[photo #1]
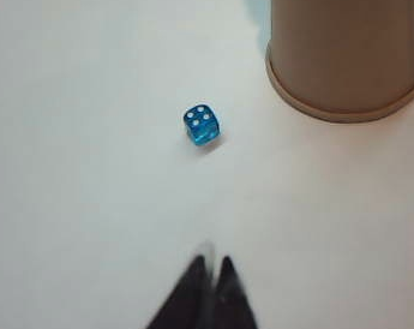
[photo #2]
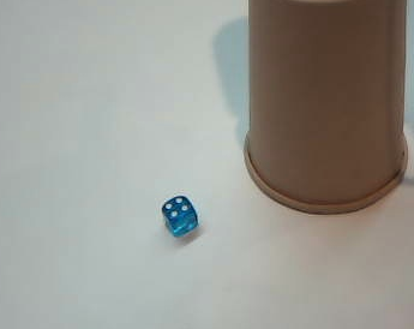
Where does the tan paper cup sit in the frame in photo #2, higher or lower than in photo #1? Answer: lower
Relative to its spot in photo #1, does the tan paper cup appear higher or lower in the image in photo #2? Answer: lower
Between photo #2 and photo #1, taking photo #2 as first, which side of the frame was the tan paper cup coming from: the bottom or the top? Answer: the bottom
